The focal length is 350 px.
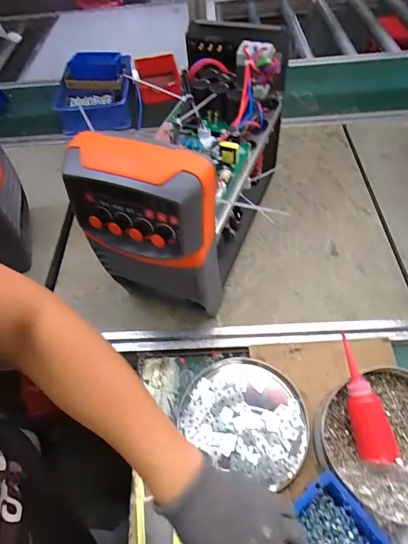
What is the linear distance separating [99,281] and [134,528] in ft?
1.38

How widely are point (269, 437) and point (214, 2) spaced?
1829mm

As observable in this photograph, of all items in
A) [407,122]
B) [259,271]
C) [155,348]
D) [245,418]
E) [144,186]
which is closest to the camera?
[144,186]

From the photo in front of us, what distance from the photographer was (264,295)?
2.233ft

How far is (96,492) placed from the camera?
3.474ft

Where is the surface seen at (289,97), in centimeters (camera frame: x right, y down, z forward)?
(27.3, -55.8, 111.5)

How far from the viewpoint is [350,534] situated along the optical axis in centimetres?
42.7

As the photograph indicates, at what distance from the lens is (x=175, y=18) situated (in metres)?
1.67

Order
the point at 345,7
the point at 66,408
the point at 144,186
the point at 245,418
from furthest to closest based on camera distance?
the point at 345,7
the point at 245,418
the point at 144,186
the point at 66,408

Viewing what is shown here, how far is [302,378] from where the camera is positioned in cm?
56.3

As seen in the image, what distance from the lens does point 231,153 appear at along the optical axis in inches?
20.95

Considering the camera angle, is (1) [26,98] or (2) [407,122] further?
(1) [26,98]

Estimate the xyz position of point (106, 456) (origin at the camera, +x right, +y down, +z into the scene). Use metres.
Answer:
(-0.307, 0.585, 1.102)

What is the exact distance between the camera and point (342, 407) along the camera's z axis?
20.20 inches

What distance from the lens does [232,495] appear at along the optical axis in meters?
0.32

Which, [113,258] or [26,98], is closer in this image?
[113,258]

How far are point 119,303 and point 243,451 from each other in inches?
14.01

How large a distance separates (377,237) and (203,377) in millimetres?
474

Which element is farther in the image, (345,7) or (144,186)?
(345,7)

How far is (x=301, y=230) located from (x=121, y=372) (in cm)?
54.0

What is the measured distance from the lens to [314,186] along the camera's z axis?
854mm

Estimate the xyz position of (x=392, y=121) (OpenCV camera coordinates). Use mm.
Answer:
(503, -401, 929)

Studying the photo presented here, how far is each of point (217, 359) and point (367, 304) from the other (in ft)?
1.00
